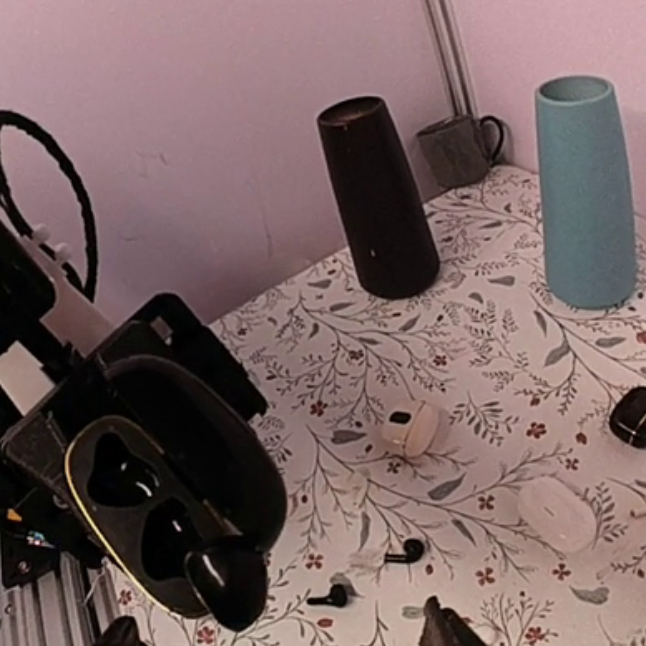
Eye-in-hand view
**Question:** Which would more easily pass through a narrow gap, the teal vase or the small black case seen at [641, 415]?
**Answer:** the small black case

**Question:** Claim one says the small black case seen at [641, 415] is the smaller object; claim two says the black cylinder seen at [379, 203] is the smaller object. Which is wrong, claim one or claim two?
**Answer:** claim two

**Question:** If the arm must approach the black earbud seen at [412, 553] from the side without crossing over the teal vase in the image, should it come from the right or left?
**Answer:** left

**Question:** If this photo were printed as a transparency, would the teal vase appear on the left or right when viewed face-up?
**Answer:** right

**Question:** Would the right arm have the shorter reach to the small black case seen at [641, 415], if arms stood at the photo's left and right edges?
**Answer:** yes

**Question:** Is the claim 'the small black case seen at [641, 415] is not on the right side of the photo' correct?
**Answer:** no

